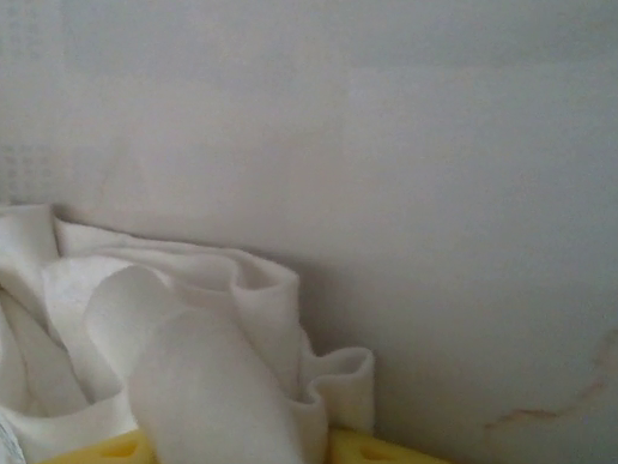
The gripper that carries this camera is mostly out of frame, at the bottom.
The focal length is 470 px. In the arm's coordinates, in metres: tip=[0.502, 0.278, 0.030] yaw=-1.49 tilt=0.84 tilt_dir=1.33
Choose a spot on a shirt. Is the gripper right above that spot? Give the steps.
Shirt: pixel (219, 389)
Where the gripper would land: (291, 425)
Offset right in the image ~ 0.012 m, ignoring height (the point only appears left of the landing spot because of the viewpoint)
Offset up in the image ~ 0.022 m
Image right, in the arm's axes = (cos(yaw), sin(yaw)) = (cos(-1.49), sin(-1.49)) = (0.081, -0.997)
Image up, in the arm's axes = (-sin(yaw), cos(yaw)) = (0.997, 0.081)
Move = offset right * image right + offset up * image up = 0.012 * (0.081, -0.997) + 0.022 * (0.997, 0.081) = (0.023, -0.010) m
New position = tip + move = (0.502, 0.278) + (0.023, -0.010) = (0.525, 0.268) m
Distance to move = sqrt(0.023**2 + (-0.010)**2) = 0.025 m
Lined up (within 0.02 m)? 0.025 >= 0.02, so no
